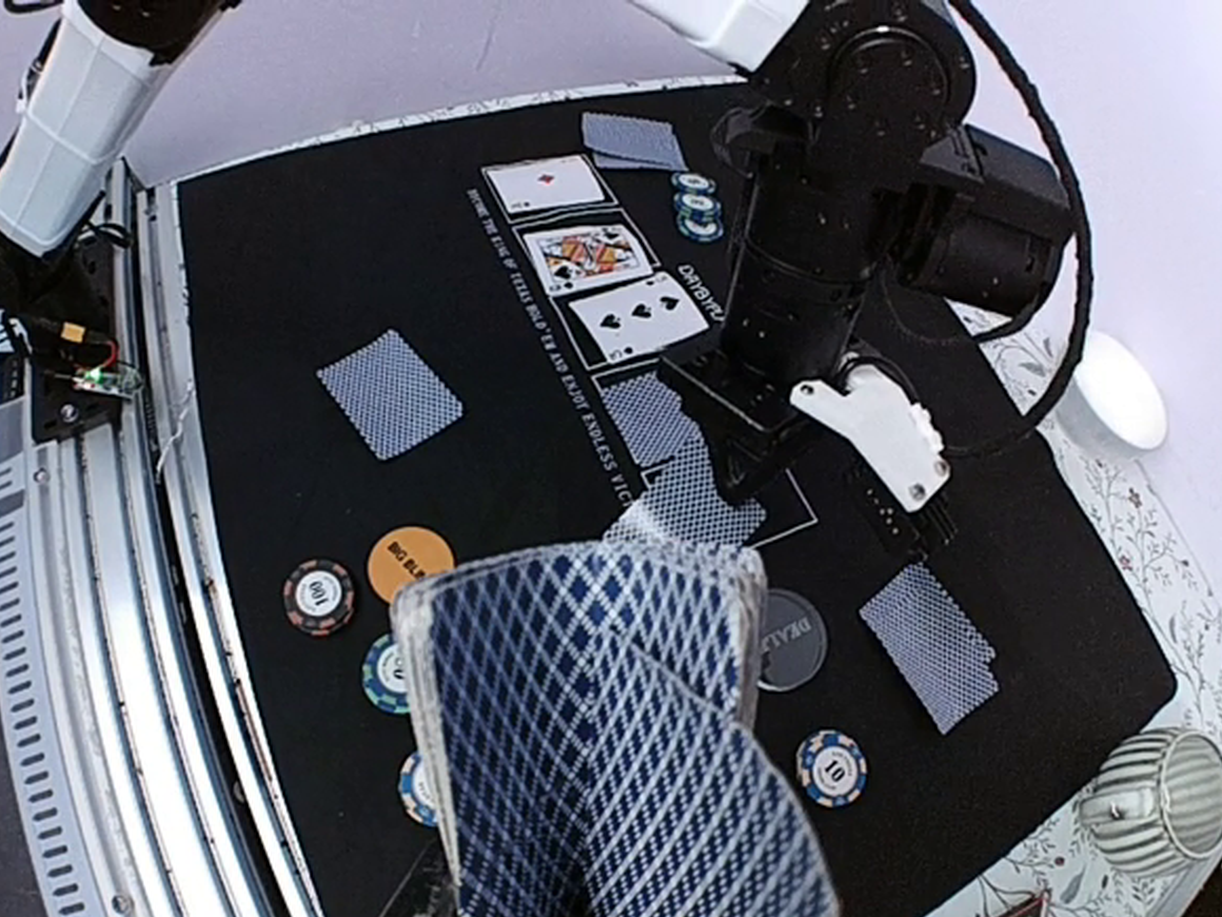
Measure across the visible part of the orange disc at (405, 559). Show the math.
Real size: about 4.5 cm
Endpoints: (370, 578), (441, 540)
Size in pixels = sqrt((441 - 370)^2 + (578 - 540)^2) = 81 px
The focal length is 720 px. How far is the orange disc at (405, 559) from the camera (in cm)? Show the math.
Depth = focal length * real size / size in pixels = 720 * 4.5 / 81 = 40.0 cm
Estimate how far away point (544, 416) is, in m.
0.45
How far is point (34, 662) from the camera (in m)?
0.33
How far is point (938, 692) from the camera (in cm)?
39.9
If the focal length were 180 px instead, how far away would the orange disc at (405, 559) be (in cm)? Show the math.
Depth = focal length * real size / size in pixels = 180 * 4.5 / 81 = 10.0 cm
